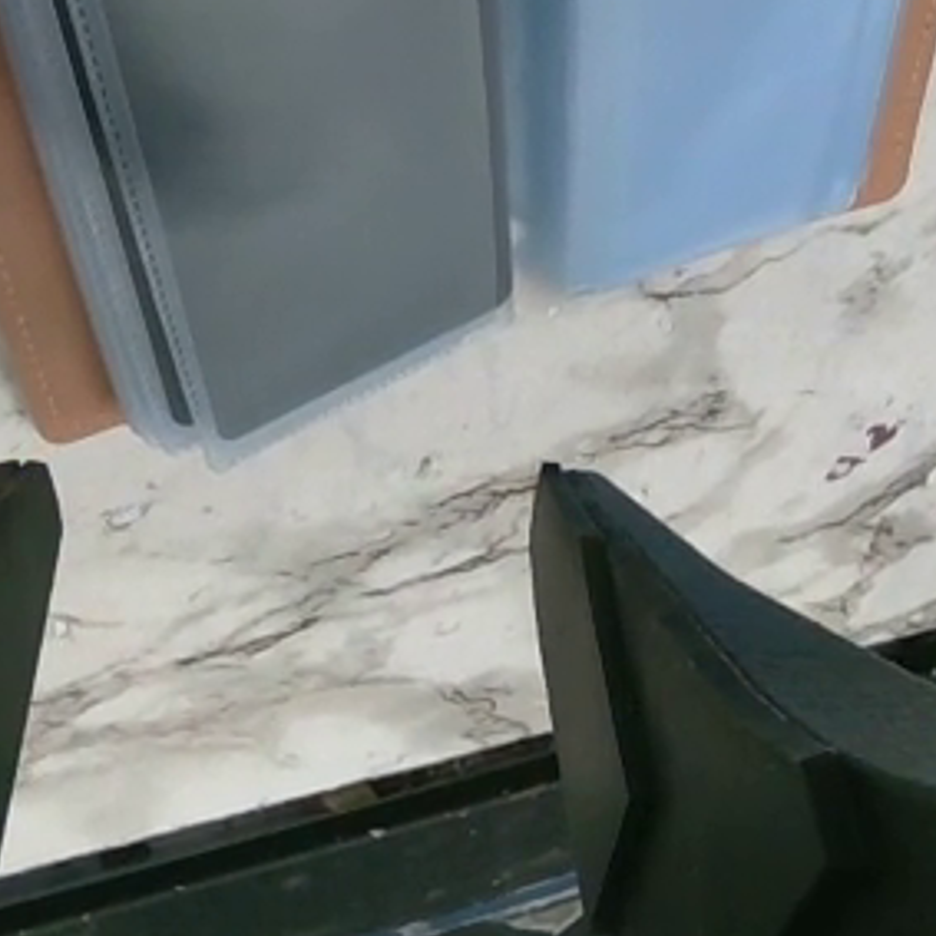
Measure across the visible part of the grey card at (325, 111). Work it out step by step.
Actual size ~ 5.0 cm
Edge pixels: (141, 149), (495, 77)
Apparent size = sqrt((495 - 141)**2 + (149 - 77)**2) = 361 px
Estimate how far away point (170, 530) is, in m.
0.239
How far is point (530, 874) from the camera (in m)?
0.397
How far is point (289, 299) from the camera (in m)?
0.185
